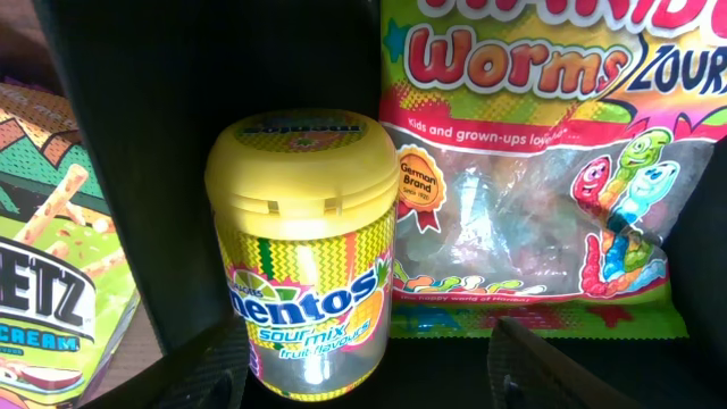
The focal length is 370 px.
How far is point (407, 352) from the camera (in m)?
0.151
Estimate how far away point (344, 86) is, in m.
0.129
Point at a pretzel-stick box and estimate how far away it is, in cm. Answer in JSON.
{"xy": [69, 299], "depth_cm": 13.3}
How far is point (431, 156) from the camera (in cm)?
11.8
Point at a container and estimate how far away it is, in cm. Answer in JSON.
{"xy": [301, 176], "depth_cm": 8.8}
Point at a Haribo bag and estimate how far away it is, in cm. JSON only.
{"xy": [553, 119], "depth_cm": 11.0}
